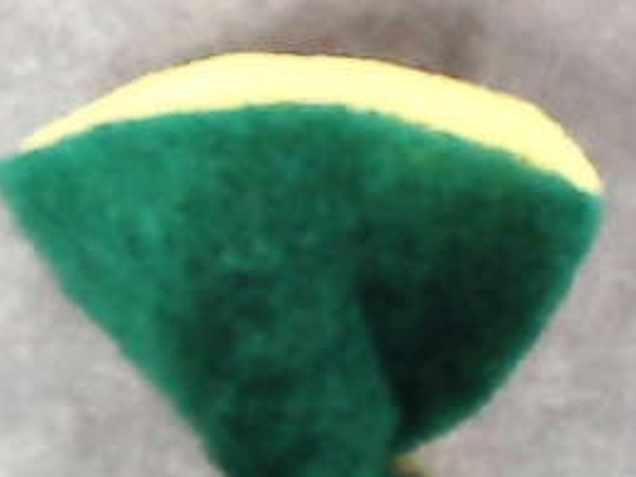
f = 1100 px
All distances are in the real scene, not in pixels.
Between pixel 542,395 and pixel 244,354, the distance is 5.0 cm.
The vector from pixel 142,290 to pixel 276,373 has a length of 1.8 cm.
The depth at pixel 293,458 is 10.9 cm.
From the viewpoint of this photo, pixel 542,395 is 14.3 cm away.
